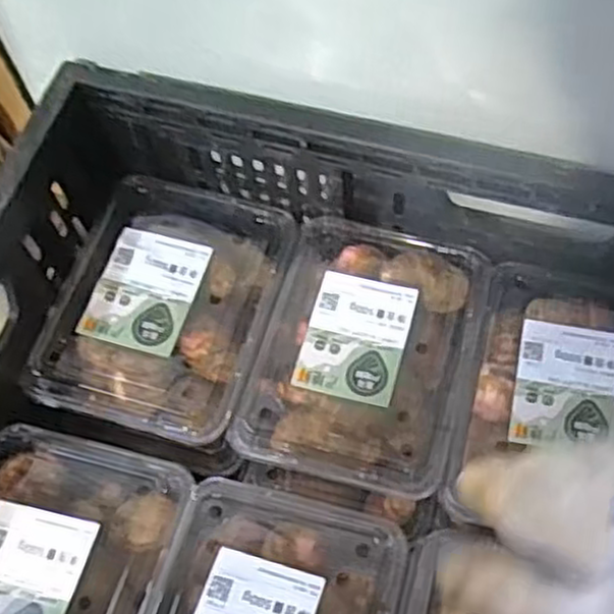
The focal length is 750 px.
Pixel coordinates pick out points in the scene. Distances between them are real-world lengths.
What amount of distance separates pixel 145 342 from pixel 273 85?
172 millimetres

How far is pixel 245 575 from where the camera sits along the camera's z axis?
1.311 feet

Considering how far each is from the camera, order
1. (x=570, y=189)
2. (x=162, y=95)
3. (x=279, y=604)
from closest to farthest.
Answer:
1. (x=279, y=604)
2. (x=570, y=189)
3. (x=162, y=95)

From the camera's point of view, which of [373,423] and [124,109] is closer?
[373,423]

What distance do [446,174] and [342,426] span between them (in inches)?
6.45

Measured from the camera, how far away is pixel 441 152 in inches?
17.50

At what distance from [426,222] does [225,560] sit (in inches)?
9.68

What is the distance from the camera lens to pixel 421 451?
1.438 feet

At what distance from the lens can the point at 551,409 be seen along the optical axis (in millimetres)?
431

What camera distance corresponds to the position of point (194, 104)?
0.474m

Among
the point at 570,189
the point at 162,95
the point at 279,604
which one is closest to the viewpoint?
the point at 279,604

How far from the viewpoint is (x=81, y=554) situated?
1.330ft

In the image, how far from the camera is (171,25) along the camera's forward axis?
0.466 meters

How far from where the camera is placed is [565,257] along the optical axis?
482 millimetres

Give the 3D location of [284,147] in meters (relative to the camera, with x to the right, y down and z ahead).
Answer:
(-0.013, -0.098, 0.477)

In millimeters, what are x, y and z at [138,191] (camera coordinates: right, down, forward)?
(-116, -79, 545)

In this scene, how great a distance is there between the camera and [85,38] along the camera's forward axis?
48.6 centimetres

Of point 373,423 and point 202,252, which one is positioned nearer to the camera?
point 373,423

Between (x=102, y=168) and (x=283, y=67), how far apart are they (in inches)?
6.36

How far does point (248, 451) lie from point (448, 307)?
0.502 feet

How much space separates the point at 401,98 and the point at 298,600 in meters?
0.284

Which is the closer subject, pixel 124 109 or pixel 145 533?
pixel 145 533

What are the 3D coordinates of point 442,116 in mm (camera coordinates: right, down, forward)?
(78, -109, 437)
